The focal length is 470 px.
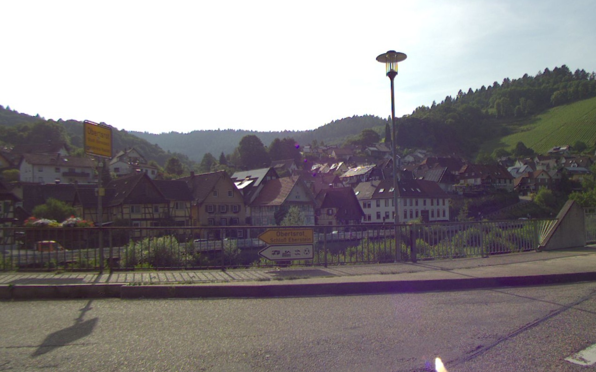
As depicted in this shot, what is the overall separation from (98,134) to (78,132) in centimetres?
43

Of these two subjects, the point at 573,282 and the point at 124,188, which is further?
the point at 124,188

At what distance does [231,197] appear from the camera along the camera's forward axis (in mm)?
78993

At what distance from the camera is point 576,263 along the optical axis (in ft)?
31.9

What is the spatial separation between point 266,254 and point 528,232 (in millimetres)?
7530

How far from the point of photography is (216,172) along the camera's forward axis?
79.4m

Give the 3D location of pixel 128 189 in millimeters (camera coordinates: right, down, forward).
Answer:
(-23633, 620, 67139)

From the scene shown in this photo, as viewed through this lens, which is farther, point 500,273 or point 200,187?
point 200,187

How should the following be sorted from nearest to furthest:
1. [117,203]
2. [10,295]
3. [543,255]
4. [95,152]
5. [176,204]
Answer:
[10,295] < [95,152] < [543,255] < [117,203] < [176,204]

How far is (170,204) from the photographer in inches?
2768

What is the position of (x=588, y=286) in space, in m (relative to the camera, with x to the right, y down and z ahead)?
(5.22, 1.73, 7.96)

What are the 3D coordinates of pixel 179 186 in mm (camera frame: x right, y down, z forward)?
(-17987, 132, 73067)

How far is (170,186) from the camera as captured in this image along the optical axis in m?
72.1

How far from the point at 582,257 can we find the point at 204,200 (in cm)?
6917

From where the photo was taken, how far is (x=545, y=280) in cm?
860

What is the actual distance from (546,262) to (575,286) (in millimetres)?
2146

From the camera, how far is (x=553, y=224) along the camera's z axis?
13.3m

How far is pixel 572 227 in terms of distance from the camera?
13.7 m

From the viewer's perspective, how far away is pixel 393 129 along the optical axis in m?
11.3

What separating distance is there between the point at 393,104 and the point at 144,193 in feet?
202

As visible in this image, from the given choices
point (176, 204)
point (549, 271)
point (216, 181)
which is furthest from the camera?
point (216, 181)

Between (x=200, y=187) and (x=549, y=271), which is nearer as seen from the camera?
(x=549, y=271)

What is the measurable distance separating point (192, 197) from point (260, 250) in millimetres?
64535
